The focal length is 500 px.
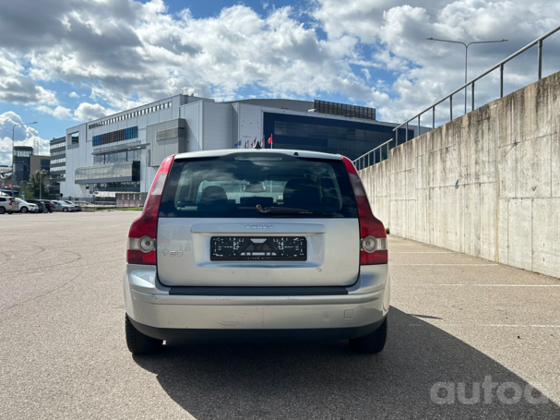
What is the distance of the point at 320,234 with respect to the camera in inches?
129

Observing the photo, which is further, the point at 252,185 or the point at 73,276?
the point at 73,276

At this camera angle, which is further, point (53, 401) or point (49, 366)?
point (49, 366)

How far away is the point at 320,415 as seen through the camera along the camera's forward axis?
9.26 feet

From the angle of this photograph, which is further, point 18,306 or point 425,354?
point 18,306

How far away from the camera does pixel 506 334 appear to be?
15.3ft

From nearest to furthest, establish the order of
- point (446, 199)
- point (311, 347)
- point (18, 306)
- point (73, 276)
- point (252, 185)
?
point (252, 185) < point (311, 347) < point (18, 306) < point (73, 276) < point (446, 199)

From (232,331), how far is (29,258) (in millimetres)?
8710

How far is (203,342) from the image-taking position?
126 inches

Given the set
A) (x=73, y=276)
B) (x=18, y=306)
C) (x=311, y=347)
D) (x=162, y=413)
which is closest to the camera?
(x=162, y=413)

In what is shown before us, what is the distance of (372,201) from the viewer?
2322cm

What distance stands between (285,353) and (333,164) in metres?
1.59

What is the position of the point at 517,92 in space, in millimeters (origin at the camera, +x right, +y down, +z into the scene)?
(4473, -2211, 9465)

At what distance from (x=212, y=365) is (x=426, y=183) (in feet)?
39.8

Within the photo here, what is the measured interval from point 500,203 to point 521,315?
493 centimetres

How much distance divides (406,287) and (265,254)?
14.5 ft

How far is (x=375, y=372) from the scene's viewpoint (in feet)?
11.7

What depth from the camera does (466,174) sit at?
11650 mm

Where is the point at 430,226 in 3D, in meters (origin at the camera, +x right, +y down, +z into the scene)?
(4.28, 0.47, 14.23)

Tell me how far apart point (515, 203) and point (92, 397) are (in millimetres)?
8449

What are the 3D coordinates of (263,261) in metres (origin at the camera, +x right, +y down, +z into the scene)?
(-0.11, 0.34, 3.22)

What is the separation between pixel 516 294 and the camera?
6745mm

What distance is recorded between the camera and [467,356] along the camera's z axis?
3962mm
